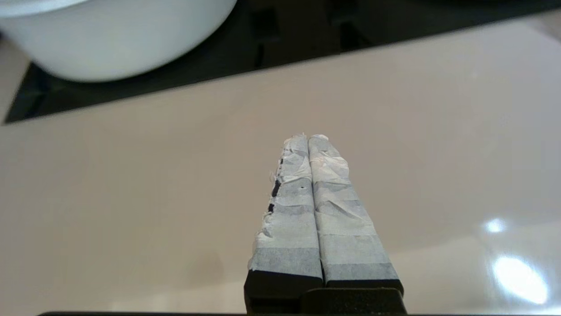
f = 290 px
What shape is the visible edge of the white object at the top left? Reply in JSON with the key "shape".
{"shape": "curved"}
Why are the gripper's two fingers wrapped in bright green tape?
The tape on the gripper's fingers is grey, not bright green.
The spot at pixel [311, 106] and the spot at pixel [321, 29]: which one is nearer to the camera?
the spot at pixel [311, 106]
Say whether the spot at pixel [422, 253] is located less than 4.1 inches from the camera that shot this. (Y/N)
N
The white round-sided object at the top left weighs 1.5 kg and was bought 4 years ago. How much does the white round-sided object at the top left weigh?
The white round-sided object weighs 1.5 kg.
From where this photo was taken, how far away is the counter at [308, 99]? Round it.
13 inches
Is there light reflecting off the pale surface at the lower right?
Yes, bright spots are visible.
